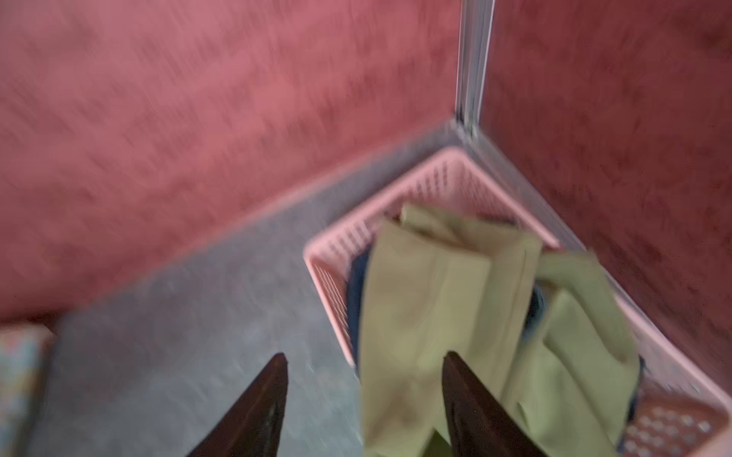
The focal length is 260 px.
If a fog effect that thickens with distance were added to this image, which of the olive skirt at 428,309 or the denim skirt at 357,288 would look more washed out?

the denim skirt

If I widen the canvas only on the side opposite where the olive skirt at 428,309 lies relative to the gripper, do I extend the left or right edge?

left

